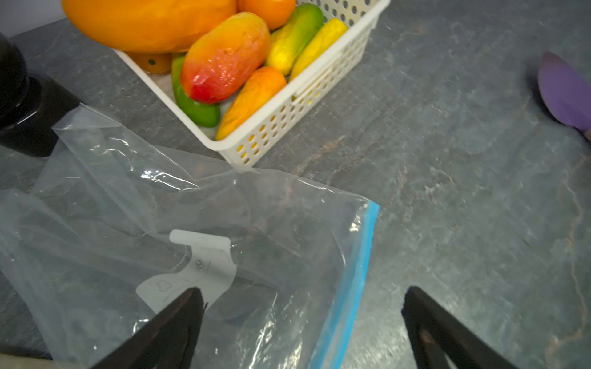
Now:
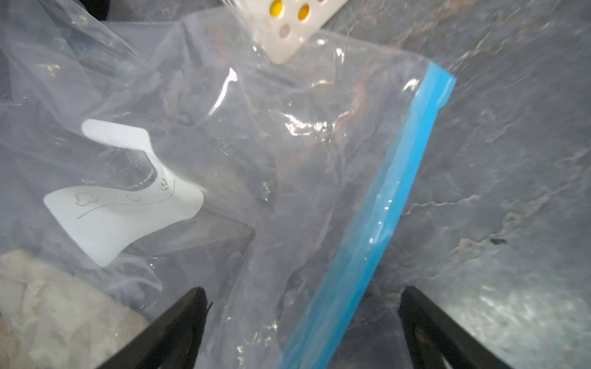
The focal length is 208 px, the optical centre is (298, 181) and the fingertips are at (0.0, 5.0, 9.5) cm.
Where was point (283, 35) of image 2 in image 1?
[246, 162]
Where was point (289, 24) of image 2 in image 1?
[249, 157]
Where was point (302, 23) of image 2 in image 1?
[255, 156]
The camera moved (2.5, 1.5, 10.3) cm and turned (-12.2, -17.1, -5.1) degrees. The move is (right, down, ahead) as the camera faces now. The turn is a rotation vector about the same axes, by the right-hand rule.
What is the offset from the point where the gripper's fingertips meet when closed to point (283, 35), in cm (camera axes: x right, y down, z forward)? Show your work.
Same point in image 1: (246, 162)
Lens distortion: small, but non-square pixels can throw off triangulation
Estimated depth: about 14.5 cm
Right of the camera: about -1.0 cm
Down from the camera: about -9.6 cm
Offset = (right, down, depth) - fingertips = (-1.0, -9.6, 14.5) - (0.0, 5.0, 9.5) = (-1.0, -14.6, 5.0) cm
Would the fingertips close on that exact spot? no
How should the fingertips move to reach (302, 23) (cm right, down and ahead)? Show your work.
Same point in image 1: (255, 156)
Lens distortion: small, but non-square pixels can throw off triangulation
Estimated depth: about 13.6 cm
Right of the camera: about 0.3 cm
Down from the camera: about -9.7 cm
Offset = (right, down, depth) - fingertips = (0.3, -9.7, 13.6) - (0.0, 5.0, 9.5) = (0.3, -14.7, 4.1) cm
Would the fingertips close on that exact spot? no
